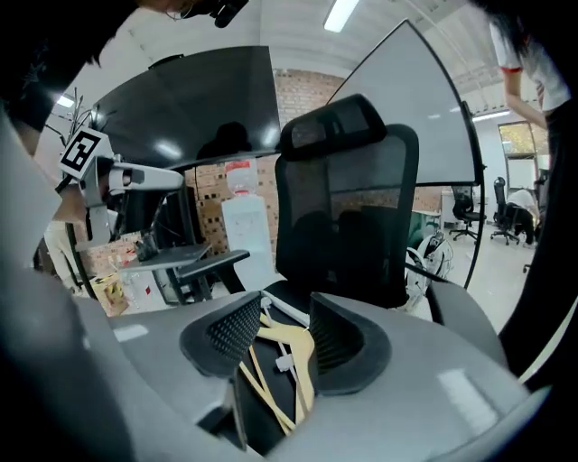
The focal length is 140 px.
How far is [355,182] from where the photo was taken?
35.2 centimetres

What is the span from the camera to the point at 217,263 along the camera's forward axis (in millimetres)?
362

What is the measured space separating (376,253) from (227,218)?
2.801ft

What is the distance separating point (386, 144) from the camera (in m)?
0.285

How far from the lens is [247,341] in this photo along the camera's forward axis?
0.090m

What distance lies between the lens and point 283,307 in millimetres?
368

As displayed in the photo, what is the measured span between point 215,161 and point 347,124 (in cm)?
50.6

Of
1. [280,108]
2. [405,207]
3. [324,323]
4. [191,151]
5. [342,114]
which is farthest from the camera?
[280,108]

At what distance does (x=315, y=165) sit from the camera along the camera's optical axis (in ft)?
1.396

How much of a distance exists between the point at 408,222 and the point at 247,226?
85.0 cm

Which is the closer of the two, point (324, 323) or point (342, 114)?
point (324, 323)

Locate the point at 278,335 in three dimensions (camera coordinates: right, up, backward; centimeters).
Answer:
(-1.8, -24.3, -25.7)

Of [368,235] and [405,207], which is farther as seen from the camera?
[368,235]

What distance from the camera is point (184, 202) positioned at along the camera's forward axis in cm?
56.3

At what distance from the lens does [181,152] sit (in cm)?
43.8

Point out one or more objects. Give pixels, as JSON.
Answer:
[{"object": "wooden hanger", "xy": [293, 347]}]

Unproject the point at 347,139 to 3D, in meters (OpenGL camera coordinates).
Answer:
(0.177, 0.256, -0.341)

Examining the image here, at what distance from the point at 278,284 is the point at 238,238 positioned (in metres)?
0.519
